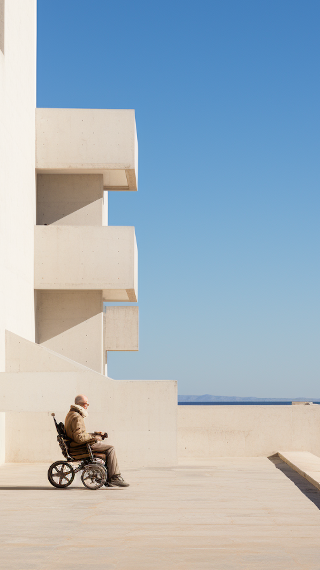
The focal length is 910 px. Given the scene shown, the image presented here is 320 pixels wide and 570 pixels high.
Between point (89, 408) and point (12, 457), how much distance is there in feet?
9.69

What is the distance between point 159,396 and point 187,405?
195 inches

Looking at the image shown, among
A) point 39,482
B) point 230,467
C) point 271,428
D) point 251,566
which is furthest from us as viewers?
point 271,428

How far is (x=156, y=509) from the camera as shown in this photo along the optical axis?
1109 cm

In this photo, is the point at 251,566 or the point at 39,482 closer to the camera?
the point at 251,566

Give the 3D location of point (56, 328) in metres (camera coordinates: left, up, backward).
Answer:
(2.82, -1.17, -24.58)

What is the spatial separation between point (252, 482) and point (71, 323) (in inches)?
423

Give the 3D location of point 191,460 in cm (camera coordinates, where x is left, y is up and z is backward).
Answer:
(-73, -417, -2165)

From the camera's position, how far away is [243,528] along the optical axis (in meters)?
9.44

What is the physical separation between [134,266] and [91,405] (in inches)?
244

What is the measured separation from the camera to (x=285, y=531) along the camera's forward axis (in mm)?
9142

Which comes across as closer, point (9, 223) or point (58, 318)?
point (9, 223)

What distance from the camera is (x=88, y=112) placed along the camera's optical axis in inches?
951

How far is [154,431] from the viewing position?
18.5 meters

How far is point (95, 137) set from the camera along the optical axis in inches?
949

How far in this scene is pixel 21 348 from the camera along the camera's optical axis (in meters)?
19.3

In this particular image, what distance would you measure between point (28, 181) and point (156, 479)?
9.89 m

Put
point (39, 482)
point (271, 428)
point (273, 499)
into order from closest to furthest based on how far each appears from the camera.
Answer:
point (273, 499), point (39, 482), point (271, 428)

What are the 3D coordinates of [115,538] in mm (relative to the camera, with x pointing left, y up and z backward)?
(430, -2425, -8722)

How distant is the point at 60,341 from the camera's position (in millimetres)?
24590

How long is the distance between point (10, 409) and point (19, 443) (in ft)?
16.9

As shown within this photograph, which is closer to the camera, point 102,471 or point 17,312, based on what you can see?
point 102,471

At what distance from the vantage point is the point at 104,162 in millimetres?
24086
